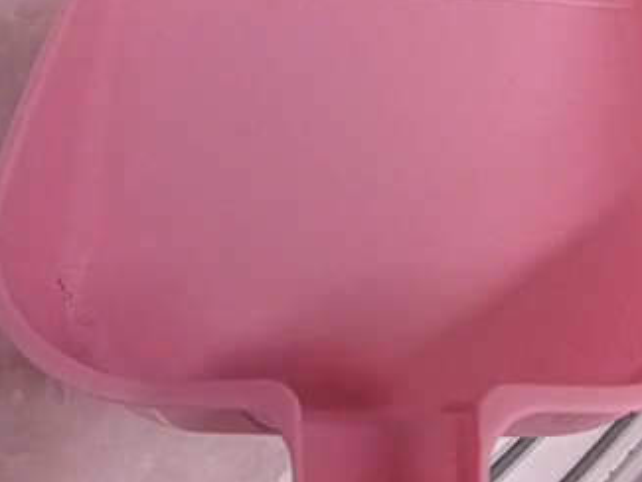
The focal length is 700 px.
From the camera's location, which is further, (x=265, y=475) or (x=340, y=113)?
(x=265, y=475)

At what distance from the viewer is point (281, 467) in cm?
24.3

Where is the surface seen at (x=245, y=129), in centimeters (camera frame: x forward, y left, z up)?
(15.1, 1.6, 2.4)

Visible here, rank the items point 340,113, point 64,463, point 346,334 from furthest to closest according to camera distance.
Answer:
1. point 64,463
2. point 340,113
3. point 346,334

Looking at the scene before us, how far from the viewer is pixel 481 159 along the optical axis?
5.82 inches

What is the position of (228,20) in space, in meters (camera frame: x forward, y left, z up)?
(0.164, 0.023, 0.054)

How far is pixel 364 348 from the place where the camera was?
13.1 cm

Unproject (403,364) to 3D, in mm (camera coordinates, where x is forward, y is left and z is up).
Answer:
(129, -15, -23)

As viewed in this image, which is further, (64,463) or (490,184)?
(64,463)

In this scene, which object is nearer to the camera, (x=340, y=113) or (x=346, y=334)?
(x=346, y=334)

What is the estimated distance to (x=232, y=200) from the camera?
0.144 meters

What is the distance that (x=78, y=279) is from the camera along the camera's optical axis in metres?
0.135

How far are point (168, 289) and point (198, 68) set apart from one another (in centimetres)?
5.4

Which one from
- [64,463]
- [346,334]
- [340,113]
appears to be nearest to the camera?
[346,334]

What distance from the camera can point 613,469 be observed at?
0.928ft

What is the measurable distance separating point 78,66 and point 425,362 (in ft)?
0.321

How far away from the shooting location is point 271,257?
0.139 metres

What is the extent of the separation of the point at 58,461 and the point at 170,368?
122 mm

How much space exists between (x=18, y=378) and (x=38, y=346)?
0.142m

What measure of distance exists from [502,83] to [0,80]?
180 mm

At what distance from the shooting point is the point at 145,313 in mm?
134

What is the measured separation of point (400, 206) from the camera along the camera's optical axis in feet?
0.470

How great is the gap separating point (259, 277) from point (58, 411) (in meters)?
0.128
